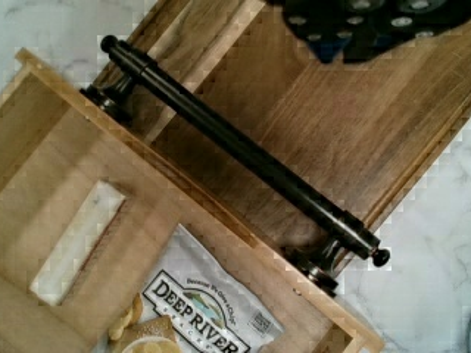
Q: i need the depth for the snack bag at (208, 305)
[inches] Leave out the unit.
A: 15.5
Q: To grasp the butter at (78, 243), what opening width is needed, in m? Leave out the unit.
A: 0.031
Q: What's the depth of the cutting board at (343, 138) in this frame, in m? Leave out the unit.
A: 0.438
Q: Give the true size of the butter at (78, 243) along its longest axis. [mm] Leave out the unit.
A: 118
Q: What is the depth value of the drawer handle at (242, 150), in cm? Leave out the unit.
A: 37.4
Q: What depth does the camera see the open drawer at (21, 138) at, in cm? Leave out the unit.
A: 42.8
